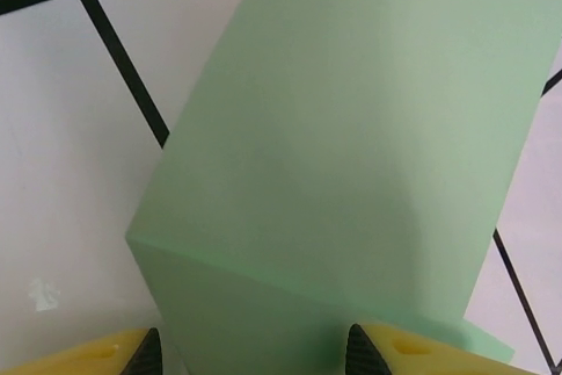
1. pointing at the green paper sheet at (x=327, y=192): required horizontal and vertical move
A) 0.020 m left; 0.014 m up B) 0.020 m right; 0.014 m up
B) 0.020 m right; 0.014 m up
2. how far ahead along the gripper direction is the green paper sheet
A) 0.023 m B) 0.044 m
B) 0.044 m
